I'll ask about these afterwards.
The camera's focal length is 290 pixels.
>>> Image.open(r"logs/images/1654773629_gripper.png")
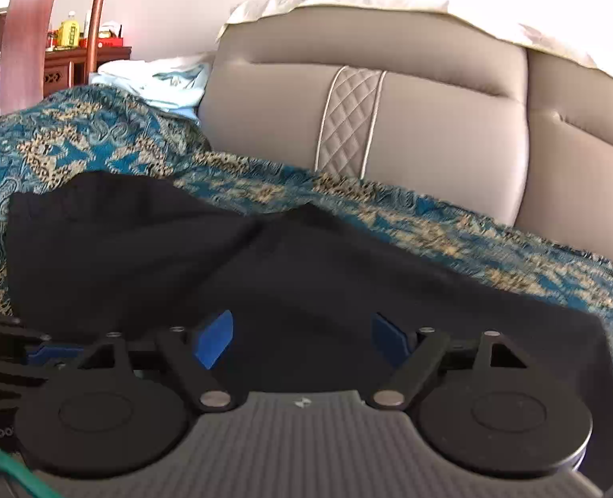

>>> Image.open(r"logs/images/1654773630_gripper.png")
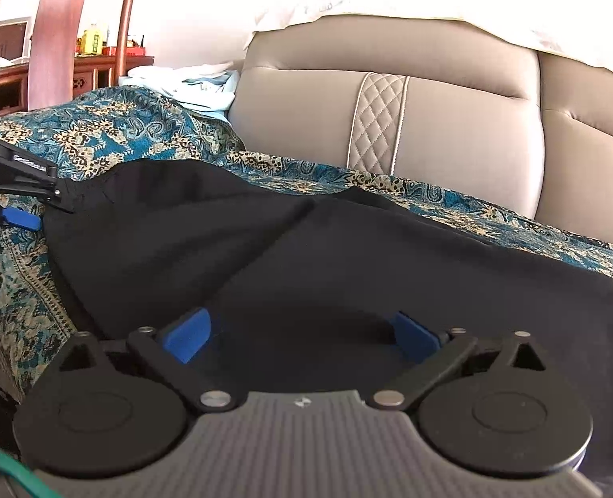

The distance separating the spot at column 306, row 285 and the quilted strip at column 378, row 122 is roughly 40.7 cm.
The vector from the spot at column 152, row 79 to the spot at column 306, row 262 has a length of 65.8 cm.
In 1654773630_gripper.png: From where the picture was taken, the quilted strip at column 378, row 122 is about 48.1 cm away.
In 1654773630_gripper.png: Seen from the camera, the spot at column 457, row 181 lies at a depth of 45.2 cm.
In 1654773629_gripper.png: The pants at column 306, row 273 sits 20.3 cm from the camera.
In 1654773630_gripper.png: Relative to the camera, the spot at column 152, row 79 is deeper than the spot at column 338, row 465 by 51.9 cm.
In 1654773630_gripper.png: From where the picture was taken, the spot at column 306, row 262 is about 19.6 cm away.
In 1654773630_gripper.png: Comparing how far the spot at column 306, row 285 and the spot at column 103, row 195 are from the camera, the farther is the spot at column 103, row 195.
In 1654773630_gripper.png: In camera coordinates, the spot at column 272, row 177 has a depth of 48.6 cm.
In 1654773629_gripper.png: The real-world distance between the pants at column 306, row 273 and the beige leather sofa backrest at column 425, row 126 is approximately 36.7 cm.
